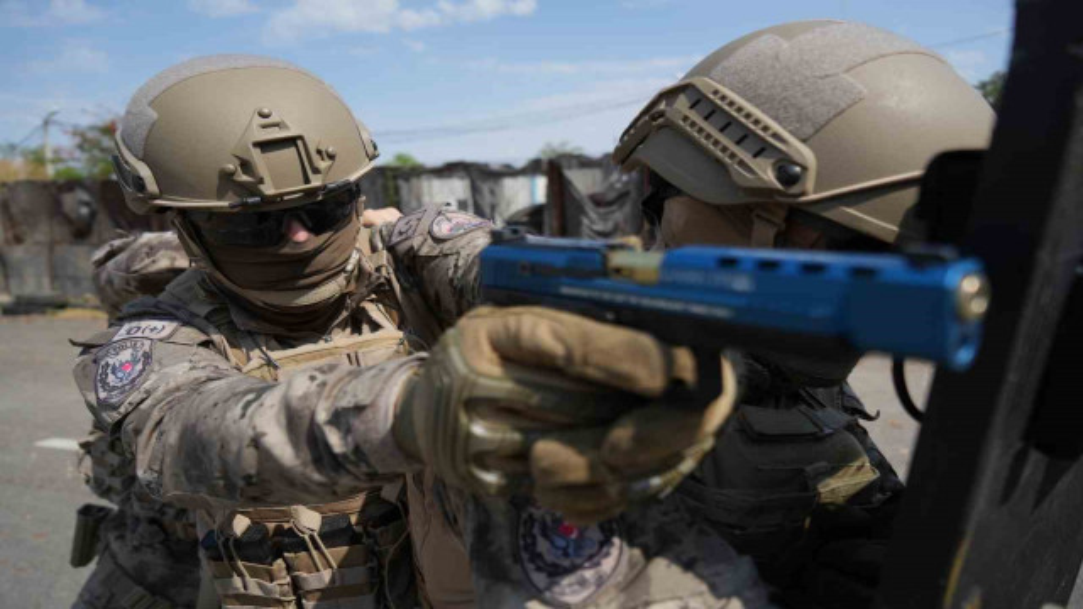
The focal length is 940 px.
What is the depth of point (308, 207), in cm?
82.5
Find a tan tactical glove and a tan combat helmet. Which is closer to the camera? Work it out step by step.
Tan tactical glove: at (557, 411), depth ~ 44.2 cm
Tan combat helmet: at (811, 126), depth ~ 55.9 cm
Depths: 44.2 < 55.9
Answer: tan tactical glove
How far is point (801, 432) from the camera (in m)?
0.594
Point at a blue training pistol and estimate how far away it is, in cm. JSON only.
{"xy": [750, 296], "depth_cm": 39.3}
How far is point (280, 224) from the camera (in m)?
0.807
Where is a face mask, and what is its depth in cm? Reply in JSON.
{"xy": [286, 276], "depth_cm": 82.2}
